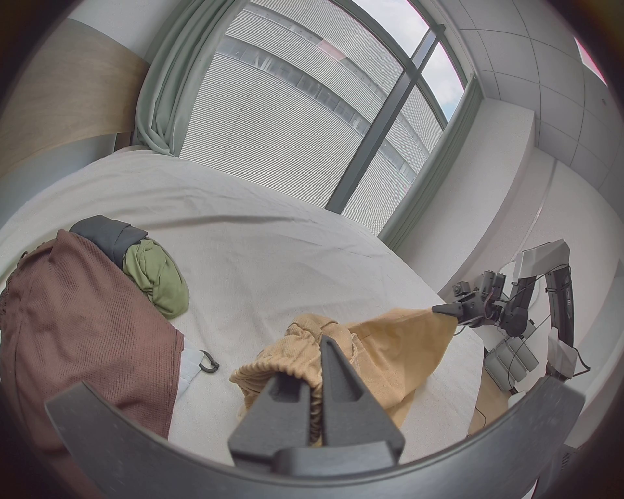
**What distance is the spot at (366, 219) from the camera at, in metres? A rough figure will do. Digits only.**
1.73

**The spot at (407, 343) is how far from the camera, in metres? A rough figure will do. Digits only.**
0.23

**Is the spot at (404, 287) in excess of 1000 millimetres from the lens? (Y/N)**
N.

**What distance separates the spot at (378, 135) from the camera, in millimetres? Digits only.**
1195

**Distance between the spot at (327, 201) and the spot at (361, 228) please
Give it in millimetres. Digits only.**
398

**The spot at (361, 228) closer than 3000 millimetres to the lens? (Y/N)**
Y.

